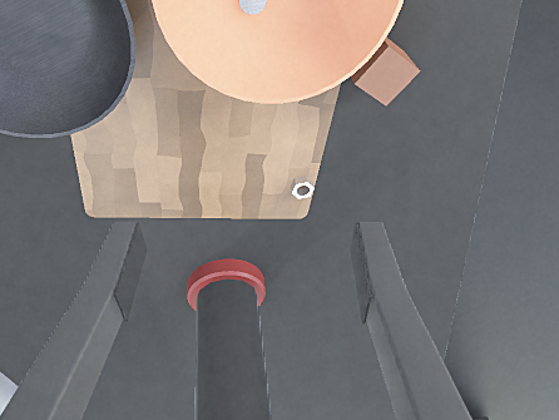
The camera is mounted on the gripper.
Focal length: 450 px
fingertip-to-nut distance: 29.6 cm
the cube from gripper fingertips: 23.0 cm
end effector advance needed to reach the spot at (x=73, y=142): 20.6 cm
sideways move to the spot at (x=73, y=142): left 15.9 cm
